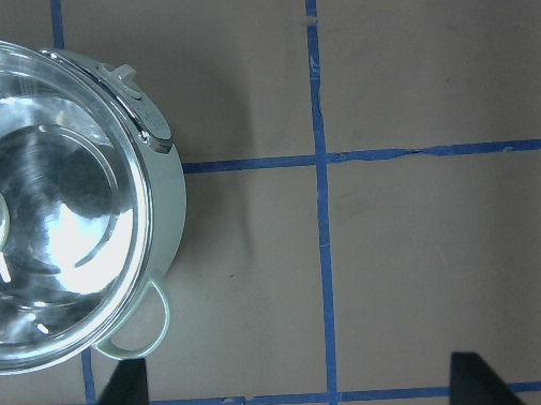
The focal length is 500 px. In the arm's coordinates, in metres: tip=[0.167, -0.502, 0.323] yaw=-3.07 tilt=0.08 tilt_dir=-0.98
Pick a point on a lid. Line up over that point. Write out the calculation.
Lid: pixel (54, 220)
Spot straight below the gripper: (285, 238)
Offset right in the picture ≈ -0.199 m
Offset up in the picture ≈ 0.027 m
Picture right, in the arm's axes = (cos(yaw), sin(yaw)) = (cos(-3.07), sin(-3.07)) = (-0.997, -0.072)
Picture up, in the arm's axes = (-sin(yaw), cos(yaw)) = (0.072, -0.997)
Move = offset right × picture right + offset up × picture up = -0.199 × (-0.997, -0.072) + 0.027 × (0.072, -0.997) = (0.200, -0.013) m
Target = tip + move = (0.167, -0.502) + (0.200, -0.013) = (0.367, -0.515) m
Length of the move = √(0.200² + (-0.013)²) = 0.200 m
Lined up already (within 0.02 m)? 0.200 ≥ 0.02, so no
